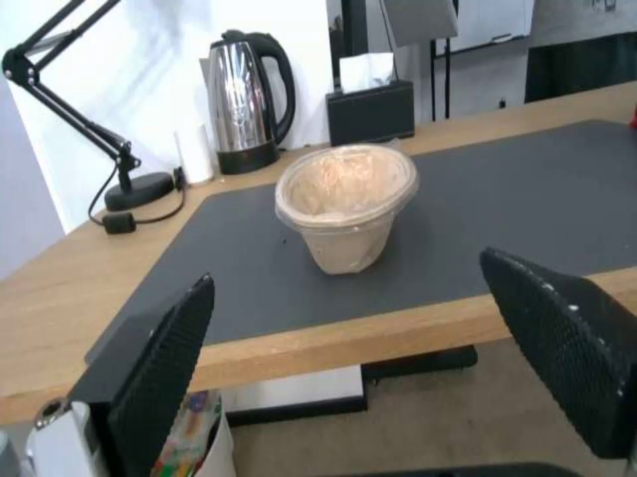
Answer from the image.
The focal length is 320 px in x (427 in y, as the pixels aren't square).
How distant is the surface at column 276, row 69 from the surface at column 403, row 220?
about 56.9 cm
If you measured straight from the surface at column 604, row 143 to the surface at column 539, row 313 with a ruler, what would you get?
about 59.1 cm
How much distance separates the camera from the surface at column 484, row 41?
about 270.6 cm
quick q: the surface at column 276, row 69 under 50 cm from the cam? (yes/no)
no
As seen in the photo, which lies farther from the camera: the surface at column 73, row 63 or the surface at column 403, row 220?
the surface at column 73, row 63
